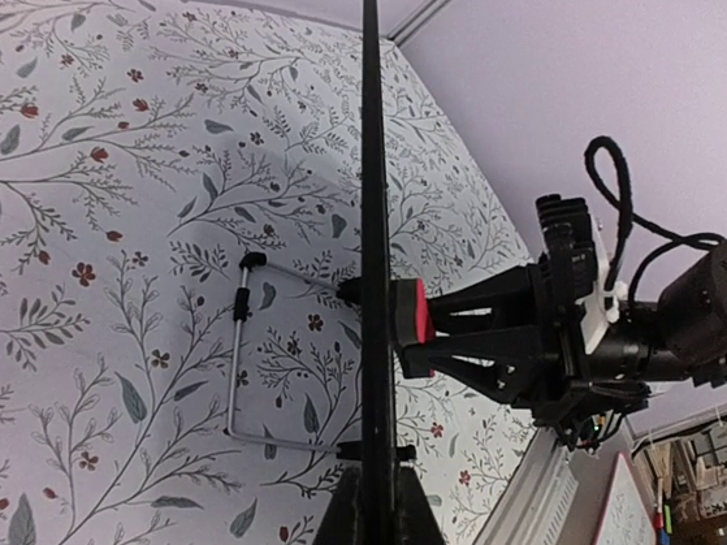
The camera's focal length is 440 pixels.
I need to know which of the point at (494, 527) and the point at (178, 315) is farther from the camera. That would be the point at (494, 527).
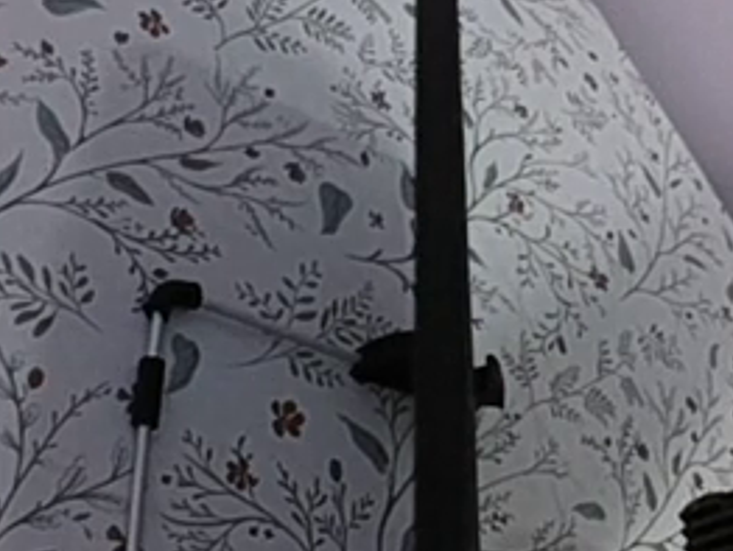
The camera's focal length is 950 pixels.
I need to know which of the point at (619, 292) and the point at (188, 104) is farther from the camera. That would be the point at (619, 292).
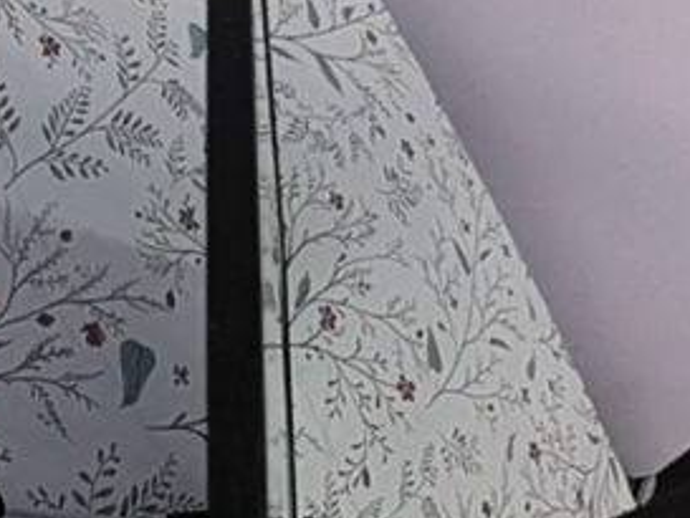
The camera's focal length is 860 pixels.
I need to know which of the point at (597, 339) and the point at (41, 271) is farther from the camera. That would be the point at (597, 339).
